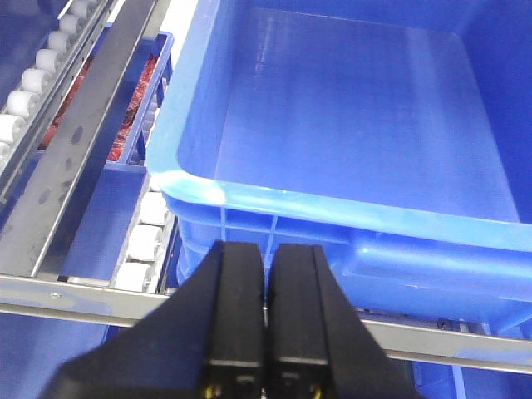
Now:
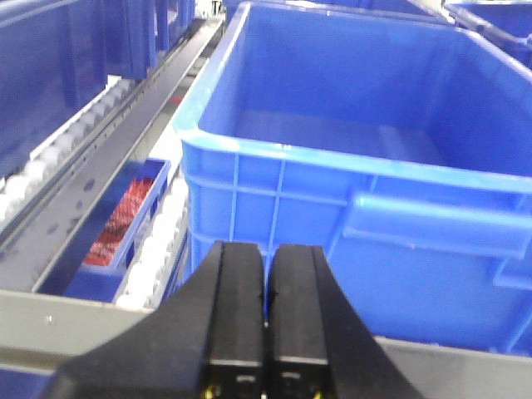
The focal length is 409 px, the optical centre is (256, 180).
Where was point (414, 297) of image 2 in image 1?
[411, 299]
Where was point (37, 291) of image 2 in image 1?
[38, 273]
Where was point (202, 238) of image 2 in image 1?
[195, 248]
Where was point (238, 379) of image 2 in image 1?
moved
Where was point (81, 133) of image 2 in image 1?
[64, 45]
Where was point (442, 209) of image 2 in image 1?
[453, 260]
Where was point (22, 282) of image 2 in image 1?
[21, 265]
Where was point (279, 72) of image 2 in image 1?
out of view
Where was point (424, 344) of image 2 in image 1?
[416, 324]
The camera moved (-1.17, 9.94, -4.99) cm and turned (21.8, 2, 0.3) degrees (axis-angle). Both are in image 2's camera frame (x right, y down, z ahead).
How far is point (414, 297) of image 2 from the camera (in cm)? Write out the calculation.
Match in image 1: (411, 299)
Lens distortion: small
Without the rotation = (411, 299) rotated by (-21.8, -2, -0.3) degrees = (427, 495)
Parallax in y = 495 - 297 = 198 px
Pixels from centre = 495 - 180 = 315 px
Depth = (focal length * move down - pixels from centre * move ahead) / parallax = (409 * 9.94 - 315 * (-4.99)) / 198 = (4065.46 - (-1571.85)) / 198 = 5637.31 / 198 = 28.5 cm
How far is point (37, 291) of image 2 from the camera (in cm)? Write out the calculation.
Match in image 1: (38, 273)
Lens distortion: small
Without the rotation = (38, 273) rotated by (-21.8, -2, -0.3) degrees = (-23, 468)
Parallax in y = 468 - 291 = 177 px
Pixels from centre = 468 - 180 = 288 px
Depth = (focal length * move down - pixels from centre * move ahead) / parallax = (409 * 9.94 - 288 * (-4.99)) / 177 = (4065.46 - (-1437.12)) / 177 = 5502.58 / 177 = 31.1 cm
